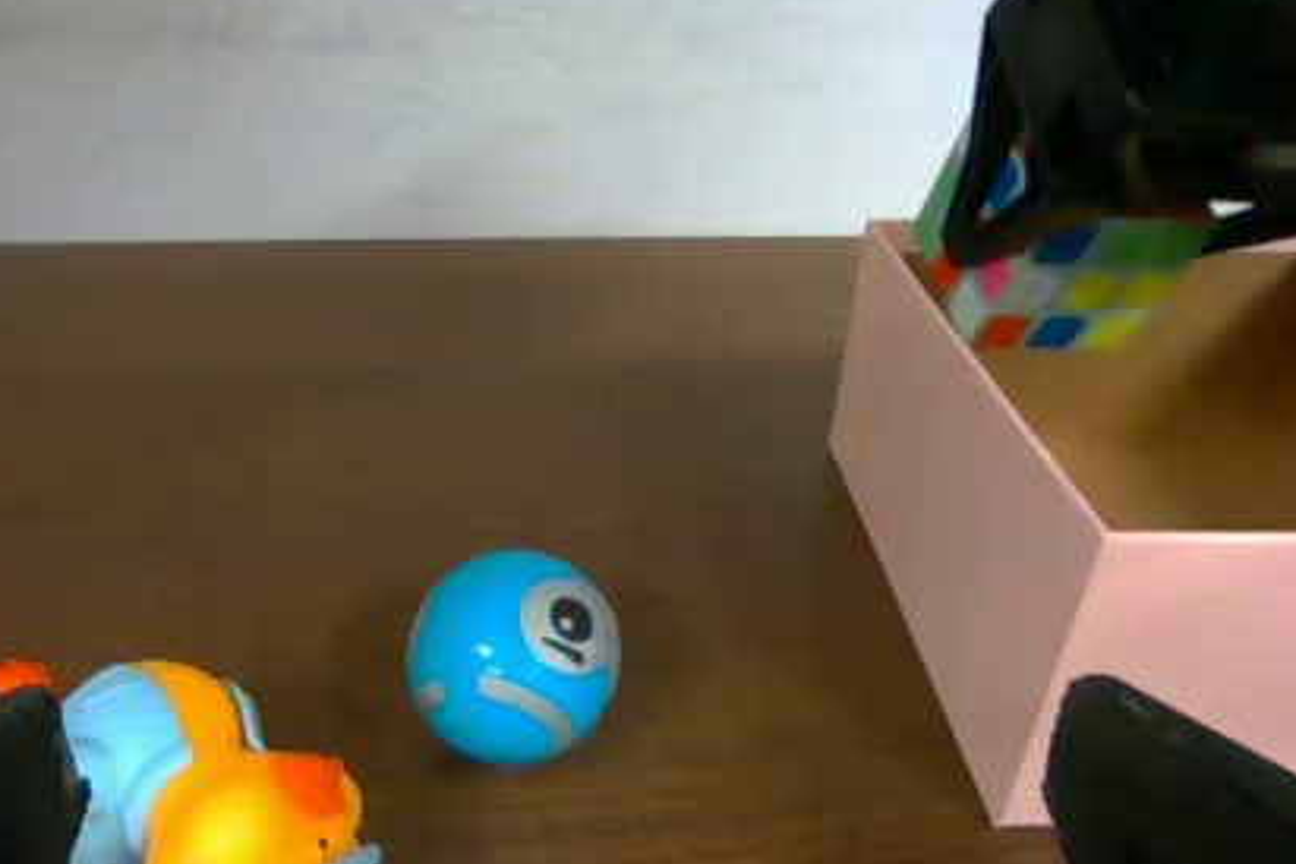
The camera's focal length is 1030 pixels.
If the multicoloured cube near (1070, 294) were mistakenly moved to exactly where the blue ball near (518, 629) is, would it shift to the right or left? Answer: left
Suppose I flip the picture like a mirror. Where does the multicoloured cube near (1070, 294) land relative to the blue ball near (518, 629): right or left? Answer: left
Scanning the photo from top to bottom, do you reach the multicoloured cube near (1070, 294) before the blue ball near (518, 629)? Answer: yes
